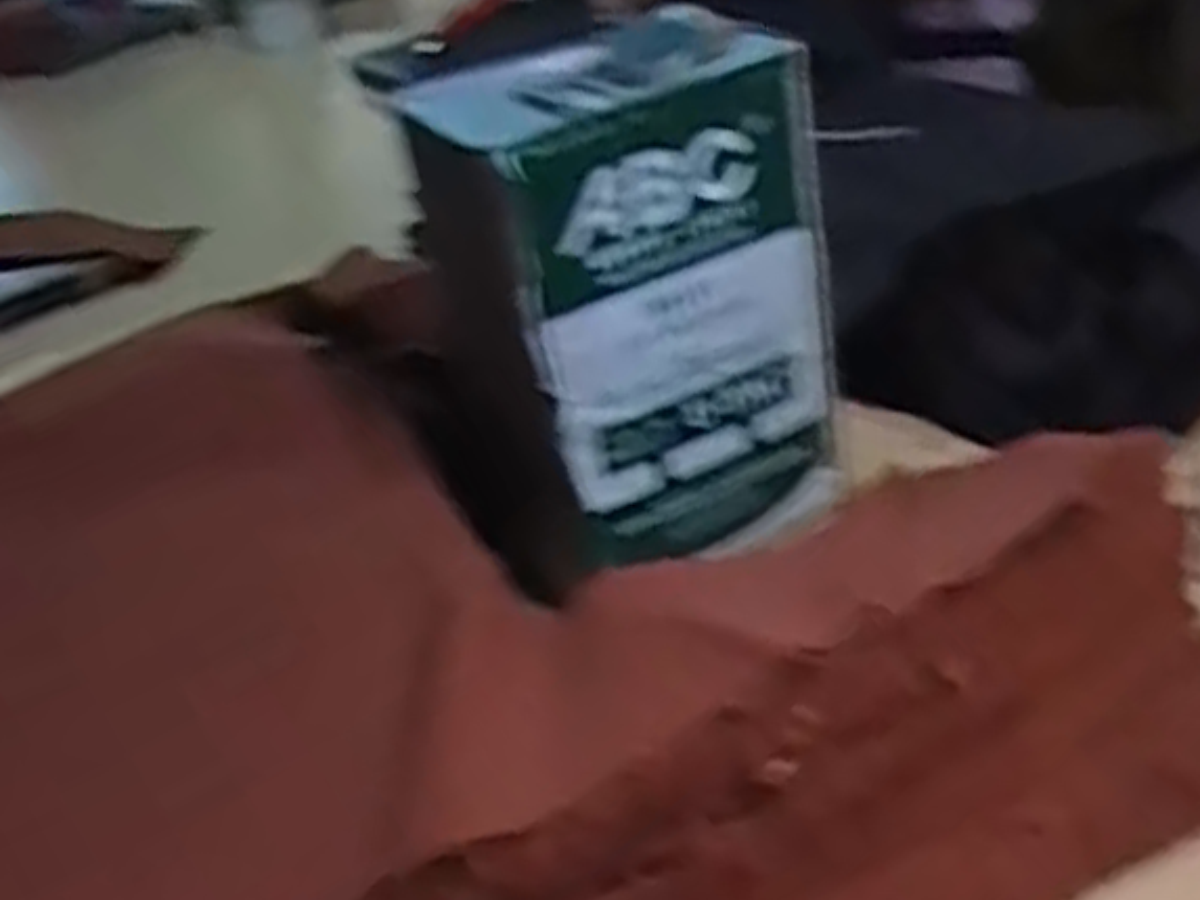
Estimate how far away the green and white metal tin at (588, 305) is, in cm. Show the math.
Endpoints: (591, 32), (695, 550)
Physical size ≈ 24.5 cm
Size in the image = √((695 - 591)² + (550 - 32)²) = 528 px
Focal length ≈ 1450 px
Depth = focal length · physical size / size in the image = 1450 · 24.5 / 528 = 67.3 cm
